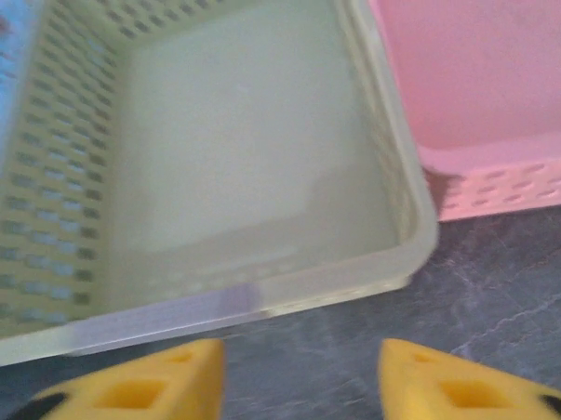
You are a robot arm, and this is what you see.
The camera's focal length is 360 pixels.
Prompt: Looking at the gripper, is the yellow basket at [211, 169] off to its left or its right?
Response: left

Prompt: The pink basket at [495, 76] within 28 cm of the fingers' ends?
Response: yes

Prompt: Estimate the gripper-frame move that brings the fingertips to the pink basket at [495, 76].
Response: 12.2 cm right, then 5.4 cm up, then 17.5 cm forward

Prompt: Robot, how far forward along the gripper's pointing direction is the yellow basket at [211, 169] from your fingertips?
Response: 17.9 cm

